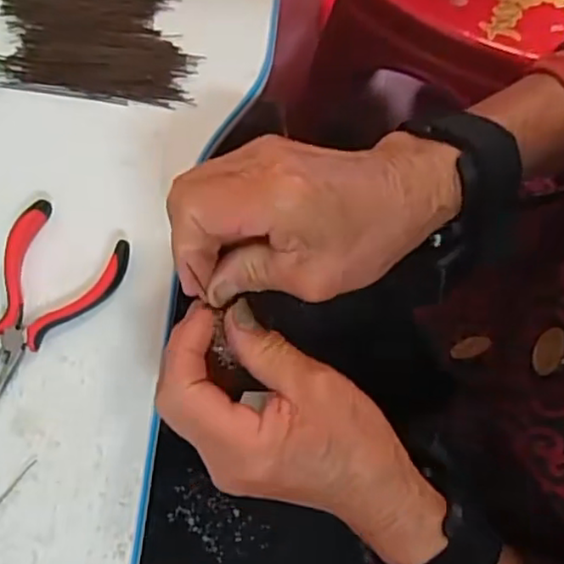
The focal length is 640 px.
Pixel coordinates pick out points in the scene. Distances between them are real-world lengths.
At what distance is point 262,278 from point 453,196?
9.4cm

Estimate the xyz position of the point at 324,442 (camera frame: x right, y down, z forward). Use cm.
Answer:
(1.8, 7.3, 28.7)

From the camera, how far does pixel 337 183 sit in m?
0.29

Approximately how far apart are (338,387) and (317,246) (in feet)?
0.21

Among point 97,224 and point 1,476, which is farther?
point 97,224

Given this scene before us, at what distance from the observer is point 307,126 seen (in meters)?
1.07

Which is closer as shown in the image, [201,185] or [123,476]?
[201,185]

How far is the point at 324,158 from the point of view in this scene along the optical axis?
306 mm

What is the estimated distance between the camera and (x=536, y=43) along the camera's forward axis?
2.351ft

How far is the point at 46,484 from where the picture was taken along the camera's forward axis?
340 millimetres

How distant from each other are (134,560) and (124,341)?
128 millimetres

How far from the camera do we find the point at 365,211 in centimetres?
29.2

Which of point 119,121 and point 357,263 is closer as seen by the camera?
point 357,263

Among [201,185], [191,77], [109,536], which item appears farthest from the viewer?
[191,77]

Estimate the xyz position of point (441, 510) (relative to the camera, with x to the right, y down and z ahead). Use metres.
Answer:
(0.074, 0.111, 0.311)

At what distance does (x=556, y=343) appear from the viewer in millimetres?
339

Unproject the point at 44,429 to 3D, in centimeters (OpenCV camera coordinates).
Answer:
(-13.9, 8.6, 35.0)

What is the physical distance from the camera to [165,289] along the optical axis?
0.40 metres

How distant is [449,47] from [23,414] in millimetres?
580

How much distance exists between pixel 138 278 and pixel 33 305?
6.7 centimetres

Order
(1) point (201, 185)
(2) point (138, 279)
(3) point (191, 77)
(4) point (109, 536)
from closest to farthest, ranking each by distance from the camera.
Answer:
1. (1) point (201, 185)
2. (4) point (109, 536)
3. (2) point (138, 279)
4. (3) point (191, 77)

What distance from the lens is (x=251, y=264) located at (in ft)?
1.03

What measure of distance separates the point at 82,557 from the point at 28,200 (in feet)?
0.72
